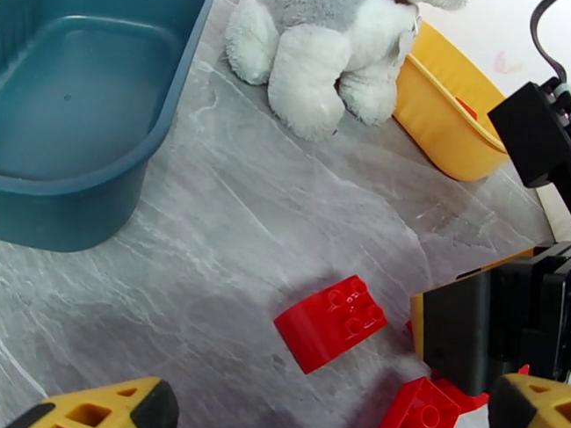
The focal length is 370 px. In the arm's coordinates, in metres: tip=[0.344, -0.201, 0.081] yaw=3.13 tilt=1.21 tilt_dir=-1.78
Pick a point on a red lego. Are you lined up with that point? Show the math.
Red lego: at (327, 323)
Where the gripper would land if it went straight down: (260, 425)
Gap right in the image ~ 0.023 m
Gap up in the image ~ 0.049 m
Image right, in the arm's axes = (cos(yaw), sin(yaw)) = (cos(3.13), sin(3.13)) = (-1.000, 0.012)
Image up, in the arm's axes = (-sin(yaw), cos(yaw)) = (-0.012, -1.000)
Move = gap right * image right + gap up * image up = 0.023 * (-1.000, 0.012) + 0.049 * (-0.012, -1.000) = (-0.024, -0.049) m
Goal = tip + move = (0.344, -0.201) + (-0.024, -0.049) = (0.320, -0.250) m
Distance to move = sqrt((-0.024)**2 + (-0.049)**2) = 0.055 m
Lined up (within 0.02 m)? 0.055 >= 0.02, so no
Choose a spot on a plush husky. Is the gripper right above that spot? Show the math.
Plush husky: at (324, 32)
Where the gripper would land if it went straight down: (260, 425)
Gap right in the image ~ -0.010 m, after correcting for the viewing angle (in raw pixels, the point is right of the landing spot)
Gap up in the image ~ 0.219 m
Image right, in the arm's axes = (cos(yaw), sin(yaw)) = (cos(3.13), sin(3.13)) = (-1.000, 0.012)
Image up, in the arm's axes = (-sin(yaw), cos(yaw)) = (-0.012, -1.000)
Move = gap right * image right + gap up * image up = -0.010 * (-1.000, 0.012) + 0.219 * (-0.012, -1.000) = (0.007, -0.219) m
Goal = tip + move = (0.344, -0.201) + (0.007, -0.219) = (0.351, -0.420) m
Distance to move = sqrt(0.007**2 + (-0.219)**2) = 0.219 m
Lined up (within 0.02 m)? 0.219 >= 0.02, so no
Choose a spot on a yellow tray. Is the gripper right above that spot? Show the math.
Yellow tray: at (463, 146)
Where the gripper would land if it went straight down: (260, 425)
Gap right in the image ~ 0.140 m
Gap up in the image ~ 0.220 m
Image right, in the arm's axes = (cos(yaw), sin(yaw)) = (cos(3.13), sin(3.13)) = (-1.000, 0.012)
Image up, in the arm's axes = (-sin(yaw), cos(yaw)) = (-0.012, -1.000)
Move = gap right * image right + gap up * image up = 0.140 * (-1.000, 0.012) + 0.220 * (-0.012, -1.000) = (-0.143, -0.218) m
Goal = tip + move = (0.344, -0.201) + (-0.143, -0.218) = (0.201, -0.419) m
Distance to move = sqrt((-0.143)**2 + (-0.218)**2) = 0.261 m
Lined up (within 0.02 m)? 0.261 >= 0.02, so no
